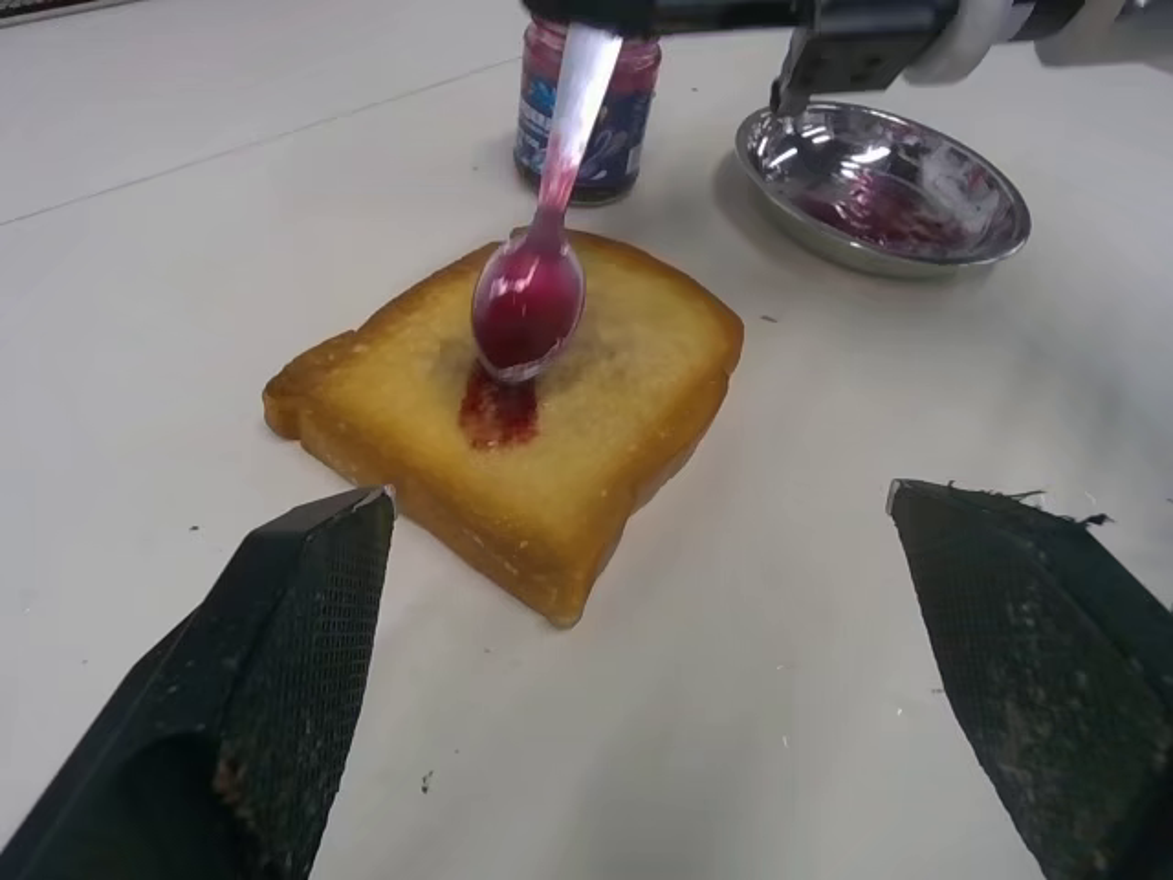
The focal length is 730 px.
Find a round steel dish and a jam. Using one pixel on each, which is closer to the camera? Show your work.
Round steel dish: pixel (869, 187), depth ≈ 36.1 cm
Jam: pixel (499, 413), depth ≈ 21.0 cm
Compare the depths: 21.0 < 36.1
Closer to the camera: jam
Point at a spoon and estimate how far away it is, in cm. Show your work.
Pixel: (526, 297)
Opposite edges: (501, 379), (615, 37)
Size in pixels = sqrt((615 - 501)^2 + (379 - 37)^2) = 360 px
Physical size ≈ 9.6 cm
Distance = focal length * physical size / size in pixels = 730 * 9.6 / 360 = 19.5 cm
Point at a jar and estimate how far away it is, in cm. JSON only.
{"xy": [609, 169], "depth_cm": 31.1}
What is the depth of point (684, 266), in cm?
30.4
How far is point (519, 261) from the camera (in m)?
0.195
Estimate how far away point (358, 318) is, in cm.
25.8
